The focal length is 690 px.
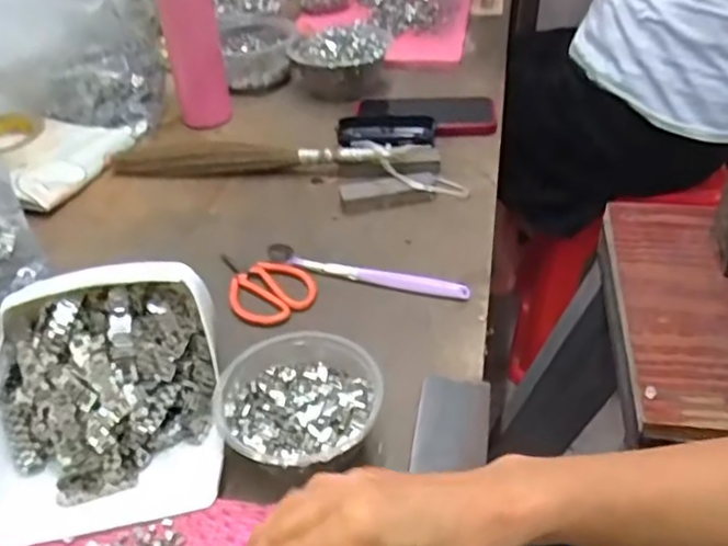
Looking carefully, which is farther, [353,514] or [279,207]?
[279,207]

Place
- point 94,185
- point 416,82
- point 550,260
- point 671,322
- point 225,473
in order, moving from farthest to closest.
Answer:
1. point 550,260
2. point 416,82
3. point 94,185
4. point 671,322
5. point 225,473

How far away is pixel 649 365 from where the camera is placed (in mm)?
543

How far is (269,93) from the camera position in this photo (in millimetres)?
900

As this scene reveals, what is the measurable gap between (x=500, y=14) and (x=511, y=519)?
953 millimetres

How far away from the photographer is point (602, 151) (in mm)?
1107

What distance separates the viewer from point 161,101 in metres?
0.852

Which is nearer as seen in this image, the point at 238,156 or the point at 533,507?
the point at 533,507

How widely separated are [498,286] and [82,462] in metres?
1.045

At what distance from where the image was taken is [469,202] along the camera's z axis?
0.677 m

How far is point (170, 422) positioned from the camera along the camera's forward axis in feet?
1.490

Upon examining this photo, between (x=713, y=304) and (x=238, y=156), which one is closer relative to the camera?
(x=713, y=304)

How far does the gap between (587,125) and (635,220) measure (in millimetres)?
442

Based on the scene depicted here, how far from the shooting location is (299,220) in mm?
653

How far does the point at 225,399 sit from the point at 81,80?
555mm

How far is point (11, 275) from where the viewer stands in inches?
22.70

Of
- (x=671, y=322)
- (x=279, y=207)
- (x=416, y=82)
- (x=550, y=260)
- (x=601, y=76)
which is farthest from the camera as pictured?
(x=550, y=260)

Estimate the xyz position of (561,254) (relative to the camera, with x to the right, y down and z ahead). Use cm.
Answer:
(35.6, -3.3, 123.8)

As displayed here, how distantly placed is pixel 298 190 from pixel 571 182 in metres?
0.628

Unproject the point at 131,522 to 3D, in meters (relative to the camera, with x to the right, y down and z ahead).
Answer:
(-0.143, 0.153, 0.421)

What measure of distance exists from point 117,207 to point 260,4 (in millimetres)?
434

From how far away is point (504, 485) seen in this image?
0.341 m

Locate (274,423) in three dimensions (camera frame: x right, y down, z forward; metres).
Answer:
(-0.058, 0.097, 0.443)
